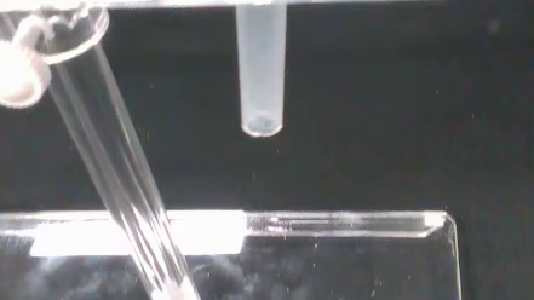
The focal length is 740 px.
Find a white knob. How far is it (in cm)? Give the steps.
Pixel: (11, 74)
Edge pixels: (1, 105), (22, 45)
Apparent span = √((22 - 1)² + (105 - 45)²) = 64 px
True span ≈ 1.3 cm
Distance from the camera = focal length · true span / apparent span = 740 · 1.3 / 64 = 15.0 cm
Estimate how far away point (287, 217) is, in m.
0.299
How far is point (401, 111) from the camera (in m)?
0.335
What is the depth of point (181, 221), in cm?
30.5
